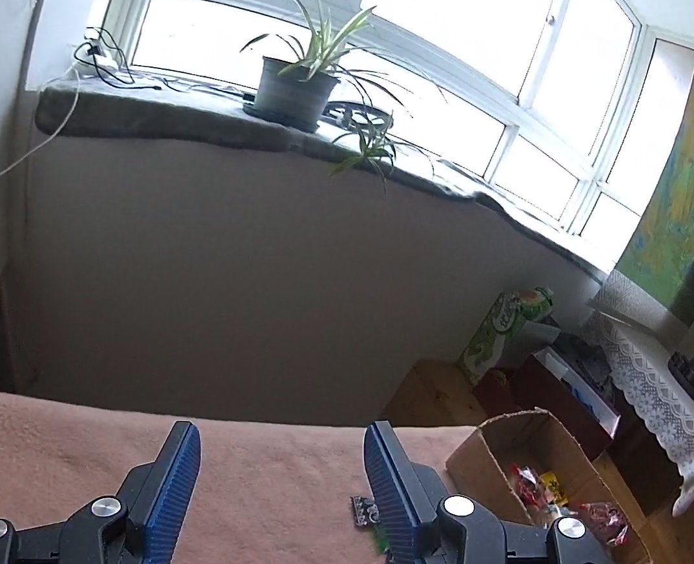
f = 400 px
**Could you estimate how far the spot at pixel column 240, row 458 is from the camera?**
Somewhere near 0.289 m.

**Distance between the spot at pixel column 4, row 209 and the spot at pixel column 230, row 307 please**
Looks like 0.470 m.

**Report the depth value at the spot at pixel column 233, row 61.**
1.183 m, roughly.

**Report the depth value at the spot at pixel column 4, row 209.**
It's roughly 0.473 m from the lens.

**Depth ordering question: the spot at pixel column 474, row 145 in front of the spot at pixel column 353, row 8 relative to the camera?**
No.

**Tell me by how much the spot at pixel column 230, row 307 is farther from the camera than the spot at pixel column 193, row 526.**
By about 0.528 m.

